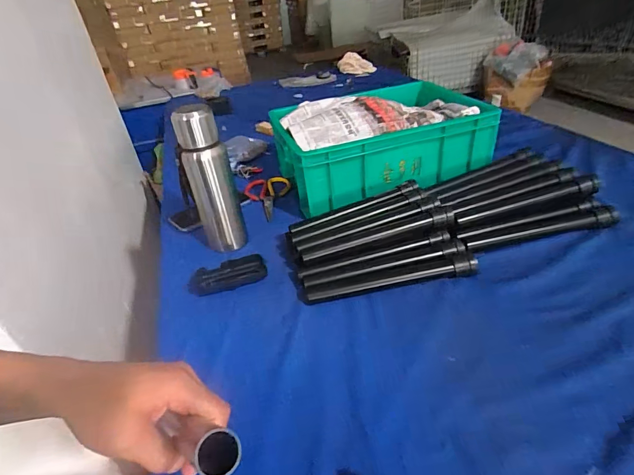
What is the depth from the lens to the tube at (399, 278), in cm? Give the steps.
Edge pixels: (299, 297), (478, 261)
Actual span parallel to the image plane ≈ 26.5 cm
Apparent span = sqrt((478 - 299)^2 + (297 - 261)^2) = 183 px
Focal length ≈ 380 px
Depth = focal length * actual span / apparent span = 380 * 26.5 / 183 = 55.0 cm
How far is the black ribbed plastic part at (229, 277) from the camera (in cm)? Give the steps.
Edge pixels: (193, 286), (266, 265)
Actual span parallel to the image plane ≈ 12.3 cm
Apparent span = sqrt((266 - 193)^2 + (286 - 265)^2) = 76 px
Depth = focal length * actual span / apparent span = 380 * 12.3 / 76 = 61.5 cm
